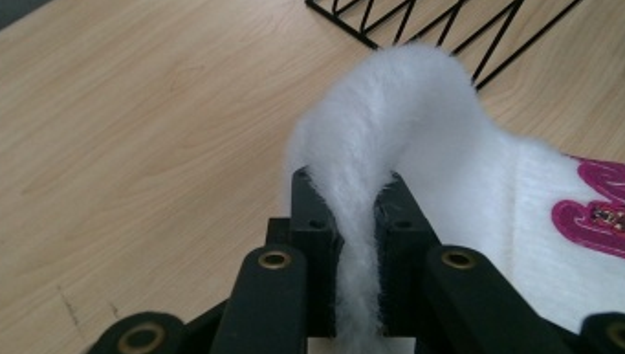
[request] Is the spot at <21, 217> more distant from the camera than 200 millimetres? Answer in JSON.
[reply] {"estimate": true}
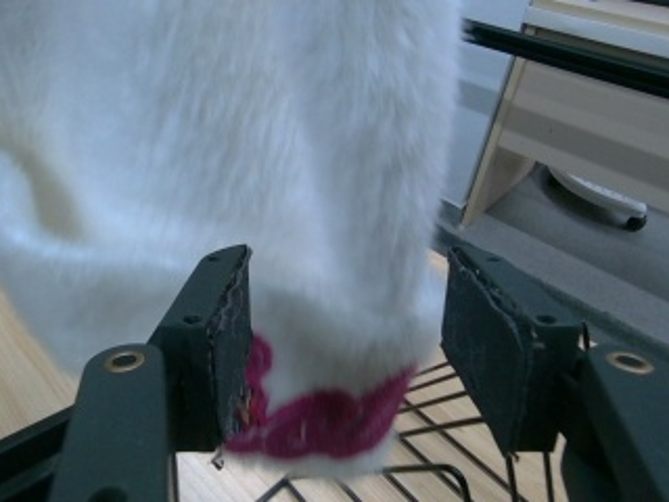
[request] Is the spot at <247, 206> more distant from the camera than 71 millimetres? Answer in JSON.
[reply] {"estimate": true}
